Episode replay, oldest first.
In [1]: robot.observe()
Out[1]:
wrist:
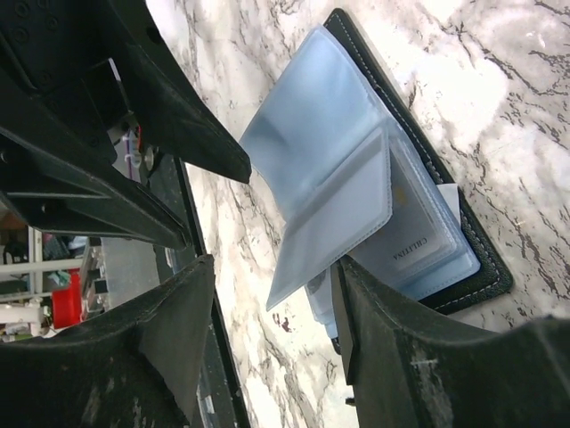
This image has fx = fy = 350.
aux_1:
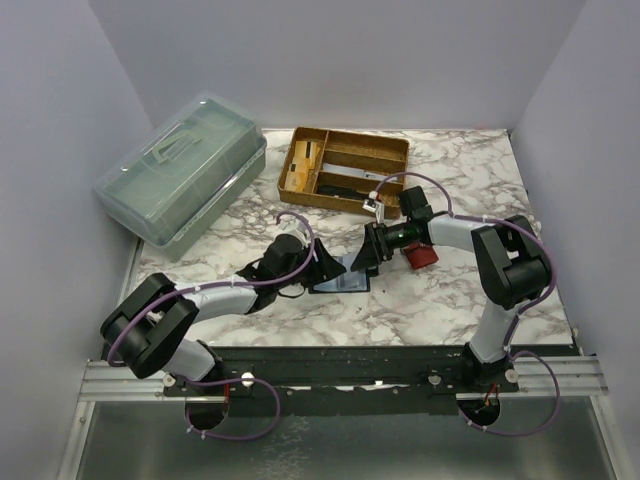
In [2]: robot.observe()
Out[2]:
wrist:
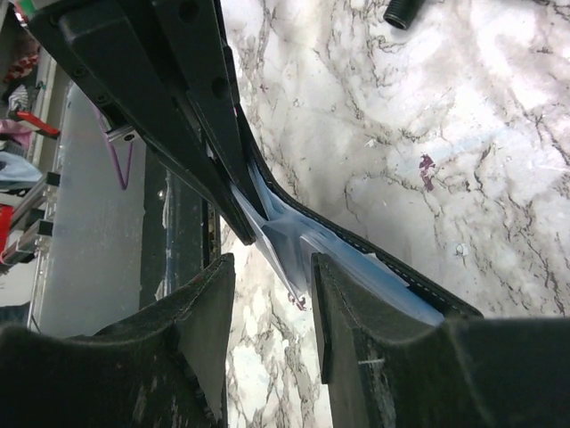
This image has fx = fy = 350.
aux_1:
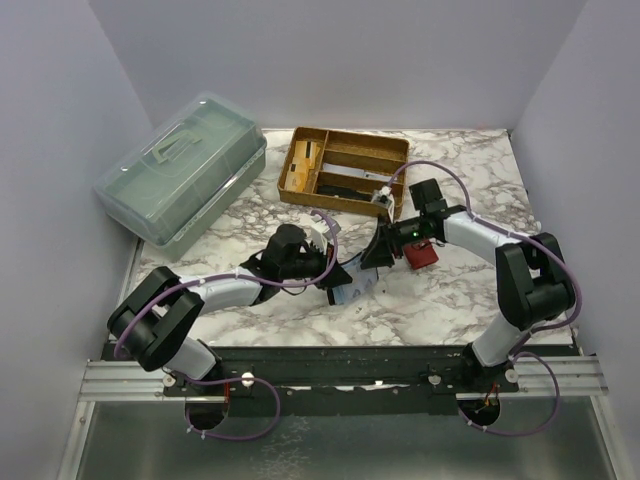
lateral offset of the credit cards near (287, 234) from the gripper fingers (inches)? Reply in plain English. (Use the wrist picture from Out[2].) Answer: Looks like 0.2 inches right.
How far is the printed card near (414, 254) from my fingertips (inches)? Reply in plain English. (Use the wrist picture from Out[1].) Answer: The fingertips are 2.3 inches from the printed card near (414, 254).
